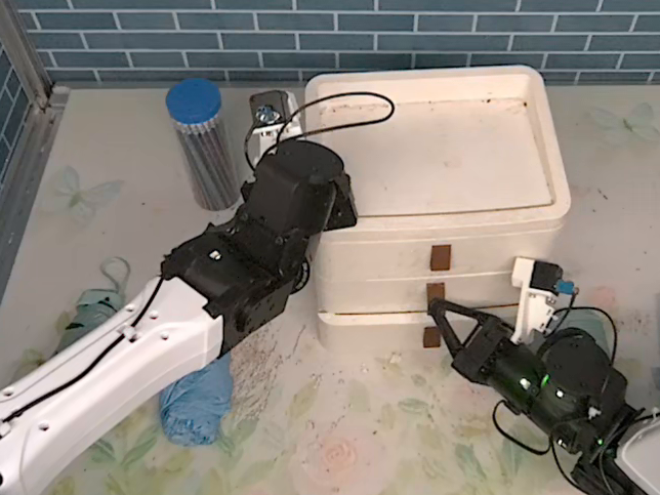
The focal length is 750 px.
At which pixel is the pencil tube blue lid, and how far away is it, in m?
(195, 105), 0.933 m
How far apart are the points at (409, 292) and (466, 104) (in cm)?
22.9
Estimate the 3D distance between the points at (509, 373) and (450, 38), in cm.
59.1
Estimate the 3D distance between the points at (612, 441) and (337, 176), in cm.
37.0
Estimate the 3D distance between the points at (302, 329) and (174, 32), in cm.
52.4
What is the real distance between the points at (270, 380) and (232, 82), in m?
0.55
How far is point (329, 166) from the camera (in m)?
0.61
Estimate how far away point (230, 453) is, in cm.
86.3
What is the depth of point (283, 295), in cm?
59.8
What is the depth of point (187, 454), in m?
0.86
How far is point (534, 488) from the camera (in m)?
0.84
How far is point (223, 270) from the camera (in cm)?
57.3
